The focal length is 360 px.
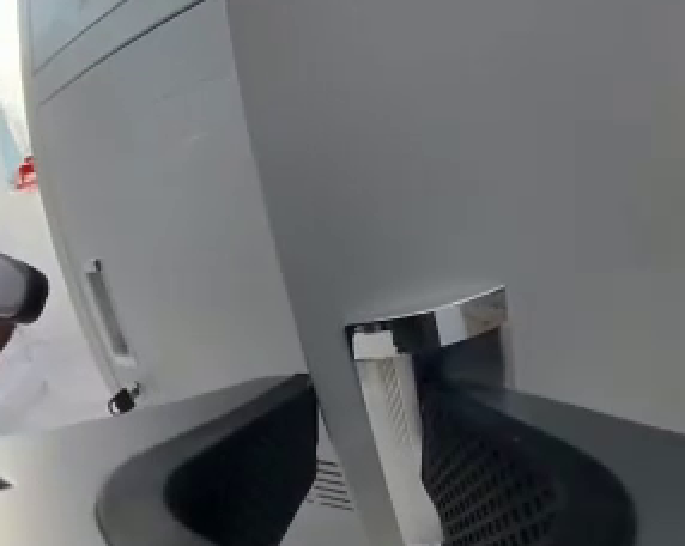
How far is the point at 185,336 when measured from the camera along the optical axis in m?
0.272

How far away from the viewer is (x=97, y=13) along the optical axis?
0.201 m

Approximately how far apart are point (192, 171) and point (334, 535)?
0.330 m

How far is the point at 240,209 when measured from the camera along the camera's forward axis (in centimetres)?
19.8

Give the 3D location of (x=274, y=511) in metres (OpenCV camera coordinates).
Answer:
(-0.018, 0.061, 0.088)

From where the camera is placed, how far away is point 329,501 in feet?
0.941

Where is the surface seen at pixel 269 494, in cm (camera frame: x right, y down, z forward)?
(-1.9, 5.6, 8.7)

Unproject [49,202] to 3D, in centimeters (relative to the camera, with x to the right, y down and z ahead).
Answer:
(-28.9, -5.6, 30.3)

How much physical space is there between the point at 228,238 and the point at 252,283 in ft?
0.099

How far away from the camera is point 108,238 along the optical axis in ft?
0.901

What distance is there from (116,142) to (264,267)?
150mm

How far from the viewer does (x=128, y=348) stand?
0.323 m

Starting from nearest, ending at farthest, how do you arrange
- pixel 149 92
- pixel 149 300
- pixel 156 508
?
pixel 156 508, pixel 149 92, pixel 149 300

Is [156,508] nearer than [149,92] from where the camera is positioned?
Yes

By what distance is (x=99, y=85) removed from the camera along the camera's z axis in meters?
0.221

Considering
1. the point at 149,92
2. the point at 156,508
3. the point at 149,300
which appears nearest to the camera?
the point at 156,508

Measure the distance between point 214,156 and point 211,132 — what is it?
0.013 metres

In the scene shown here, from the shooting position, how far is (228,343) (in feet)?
0.820

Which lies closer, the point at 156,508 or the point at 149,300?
the point at 156,508

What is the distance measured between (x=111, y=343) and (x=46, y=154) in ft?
0.618

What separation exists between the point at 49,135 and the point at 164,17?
0.629ft

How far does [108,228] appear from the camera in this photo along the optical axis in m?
0.270
